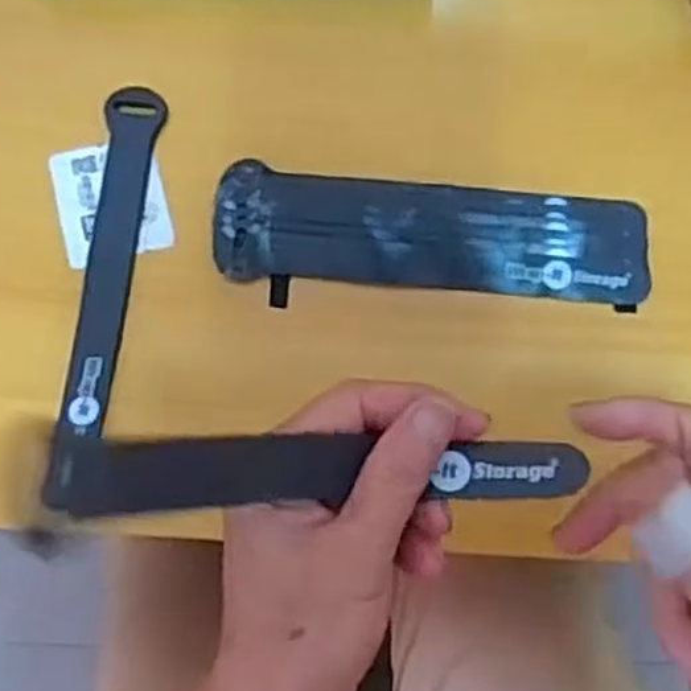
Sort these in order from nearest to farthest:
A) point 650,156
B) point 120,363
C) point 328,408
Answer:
point 328,408, point 120,363, point 650,156

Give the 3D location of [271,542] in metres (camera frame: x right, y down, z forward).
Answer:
(-0.021, 0.056, 0.270)

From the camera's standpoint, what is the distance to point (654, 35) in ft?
1.527

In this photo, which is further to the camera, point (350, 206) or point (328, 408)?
point (350, 206)

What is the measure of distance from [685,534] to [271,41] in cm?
33.0

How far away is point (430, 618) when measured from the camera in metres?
0.517

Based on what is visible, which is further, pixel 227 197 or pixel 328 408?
pixel 227 197

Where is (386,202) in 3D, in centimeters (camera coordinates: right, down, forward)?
(2.0, -6.8, 44.6)

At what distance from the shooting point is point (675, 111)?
1.559 feet

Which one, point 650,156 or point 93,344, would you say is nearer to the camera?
point 93,344

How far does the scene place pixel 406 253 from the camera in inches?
17.35

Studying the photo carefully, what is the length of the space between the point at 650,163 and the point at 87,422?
305mm

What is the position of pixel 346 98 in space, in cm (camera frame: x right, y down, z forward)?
(0.1, -12.2, 46.4)

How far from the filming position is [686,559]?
0.242 metres

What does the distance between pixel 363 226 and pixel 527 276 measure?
80 mm

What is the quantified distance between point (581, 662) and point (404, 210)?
24.7cm

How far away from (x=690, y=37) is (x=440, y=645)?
346 millimetres

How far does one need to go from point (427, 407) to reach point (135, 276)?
0.658ft

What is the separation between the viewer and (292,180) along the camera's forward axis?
1.461 ft

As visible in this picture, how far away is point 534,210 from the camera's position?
0.440m

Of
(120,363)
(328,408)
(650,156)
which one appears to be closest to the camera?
(328,408)

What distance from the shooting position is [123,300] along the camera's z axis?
0.433m

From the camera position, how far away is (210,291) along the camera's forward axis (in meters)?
0.433
